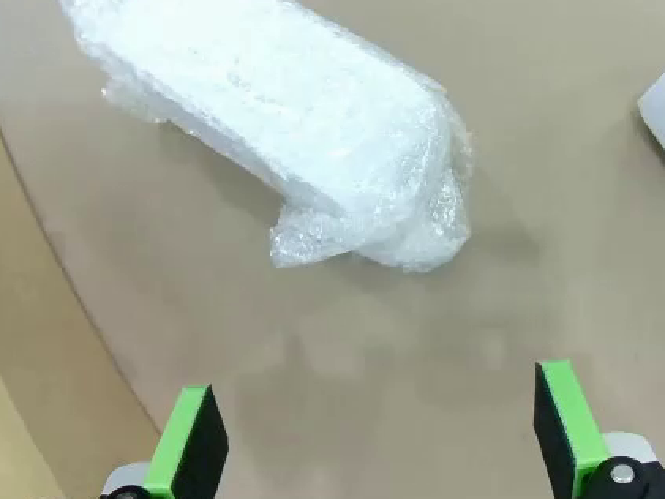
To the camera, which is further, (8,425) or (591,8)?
(8,425)

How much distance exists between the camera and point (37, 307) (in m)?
0.242

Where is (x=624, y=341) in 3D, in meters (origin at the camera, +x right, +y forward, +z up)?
(0.126, 0.225, -0.041)

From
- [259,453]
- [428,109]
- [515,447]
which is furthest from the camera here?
[259,453]

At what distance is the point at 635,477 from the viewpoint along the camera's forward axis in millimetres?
89

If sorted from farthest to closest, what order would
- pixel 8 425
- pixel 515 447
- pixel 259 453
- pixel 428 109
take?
pixel 8 425 → pixel 259 453 → pixel 515 447 → pixel 428 109

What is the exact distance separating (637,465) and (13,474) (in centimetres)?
32.4

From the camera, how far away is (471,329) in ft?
0.786

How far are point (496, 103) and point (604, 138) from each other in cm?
5.1

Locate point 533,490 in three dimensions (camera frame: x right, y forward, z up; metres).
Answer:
(0.087, 0.229, -0.108)

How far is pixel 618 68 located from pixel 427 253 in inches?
4.91

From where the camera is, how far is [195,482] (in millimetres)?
119

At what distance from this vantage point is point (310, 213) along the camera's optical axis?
18.1 cm

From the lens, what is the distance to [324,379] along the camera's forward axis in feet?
0.826

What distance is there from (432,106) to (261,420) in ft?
0.533

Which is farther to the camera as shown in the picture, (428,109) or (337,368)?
(337,368)

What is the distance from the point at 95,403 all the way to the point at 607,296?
0.754 ft

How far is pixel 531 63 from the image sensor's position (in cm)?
24.1

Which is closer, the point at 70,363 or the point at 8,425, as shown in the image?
the point at 70,363

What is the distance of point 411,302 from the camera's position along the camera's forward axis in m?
0.246

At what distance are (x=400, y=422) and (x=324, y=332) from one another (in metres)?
0.052

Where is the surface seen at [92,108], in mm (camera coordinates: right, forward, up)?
(-131, 288, 75)

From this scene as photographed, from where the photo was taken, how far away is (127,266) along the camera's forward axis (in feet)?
0.907
